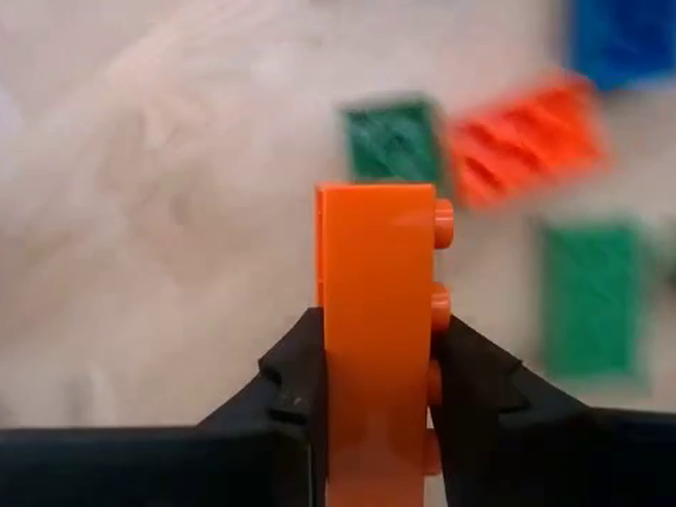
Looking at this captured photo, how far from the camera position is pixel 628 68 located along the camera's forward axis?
15.4 centimetres

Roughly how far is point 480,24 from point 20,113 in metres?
0.187

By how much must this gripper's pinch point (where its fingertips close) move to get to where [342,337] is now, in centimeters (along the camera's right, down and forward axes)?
(-0.5, -0.5, -2.5)

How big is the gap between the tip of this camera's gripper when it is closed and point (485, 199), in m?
0.081

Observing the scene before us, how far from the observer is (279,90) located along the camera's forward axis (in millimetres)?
178

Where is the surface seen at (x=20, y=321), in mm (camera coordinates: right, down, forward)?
(-144, 31, 199)

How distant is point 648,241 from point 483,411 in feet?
0.526

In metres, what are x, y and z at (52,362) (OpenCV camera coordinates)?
(-0.131, 0.050, 0.202)

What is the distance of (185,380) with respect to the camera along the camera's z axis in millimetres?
202

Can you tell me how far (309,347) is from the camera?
8.4 centimetres

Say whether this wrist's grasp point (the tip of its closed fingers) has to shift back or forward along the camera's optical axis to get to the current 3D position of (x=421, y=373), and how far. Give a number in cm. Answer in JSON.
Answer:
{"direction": "back", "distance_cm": 2.7}

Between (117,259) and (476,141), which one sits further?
(117,259)

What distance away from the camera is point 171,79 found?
178mm

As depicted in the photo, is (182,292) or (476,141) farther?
(182,292)

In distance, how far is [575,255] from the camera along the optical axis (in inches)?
6.56

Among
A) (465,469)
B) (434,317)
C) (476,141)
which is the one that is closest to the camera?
(465,469)

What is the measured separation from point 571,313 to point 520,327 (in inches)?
1.01

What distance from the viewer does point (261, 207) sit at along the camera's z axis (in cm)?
18.6

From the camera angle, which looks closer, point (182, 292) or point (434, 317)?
point (434, 317)

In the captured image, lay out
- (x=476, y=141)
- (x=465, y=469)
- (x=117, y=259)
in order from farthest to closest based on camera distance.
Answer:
(x=117, y=259) → (x=476, y=141) → (x=465, y=469)

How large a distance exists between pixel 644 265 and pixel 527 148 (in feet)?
0.248

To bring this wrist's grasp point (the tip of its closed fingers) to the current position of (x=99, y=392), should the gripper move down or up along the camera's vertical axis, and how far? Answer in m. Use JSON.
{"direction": "down", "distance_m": 0.044}

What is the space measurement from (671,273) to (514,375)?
6.16 inches

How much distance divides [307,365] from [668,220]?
17.5 centimetres

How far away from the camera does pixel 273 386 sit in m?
0.069

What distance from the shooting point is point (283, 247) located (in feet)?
0.620

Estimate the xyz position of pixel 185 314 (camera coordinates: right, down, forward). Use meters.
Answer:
(-0.067, 0.027, 0.196)
